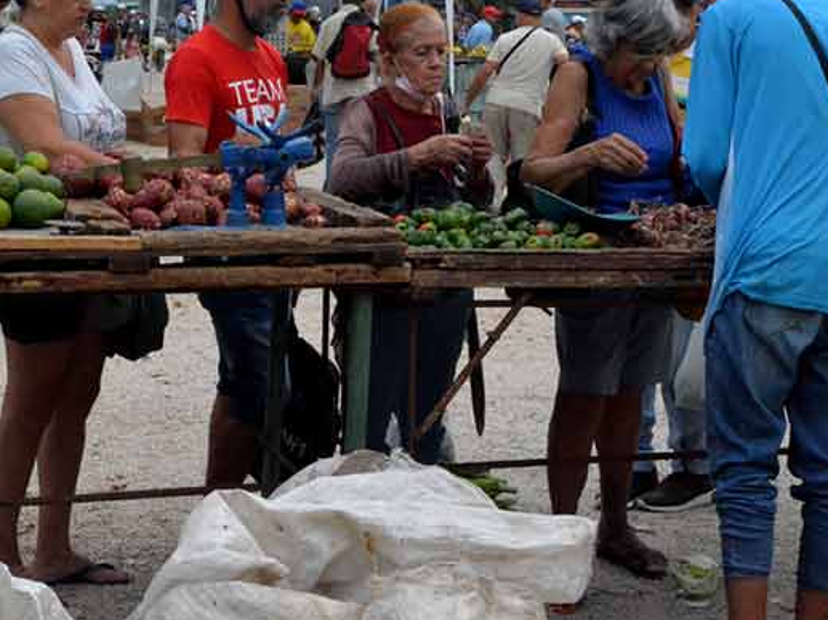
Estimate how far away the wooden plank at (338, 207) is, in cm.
440.2
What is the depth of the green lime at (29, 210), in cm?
407.8
